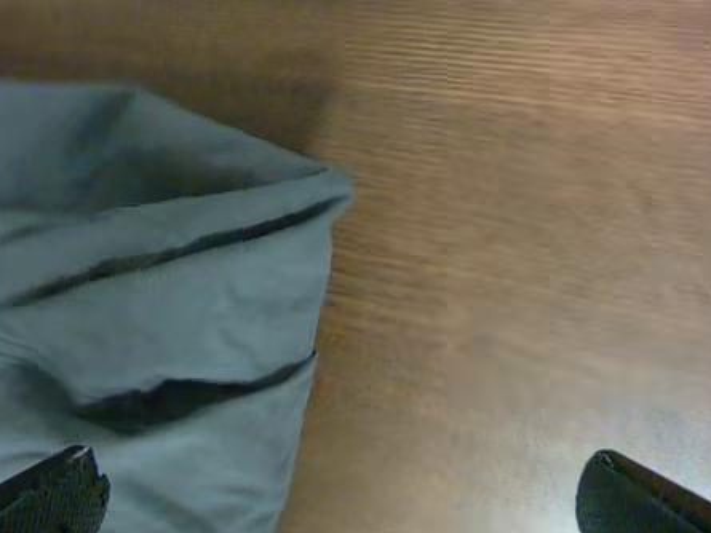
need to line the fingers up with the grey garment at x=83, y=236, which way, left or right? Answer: left
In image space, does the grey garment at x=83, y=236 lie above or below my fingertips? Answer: above
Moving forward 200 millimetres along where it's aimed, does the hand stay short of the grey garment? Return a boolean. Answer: false
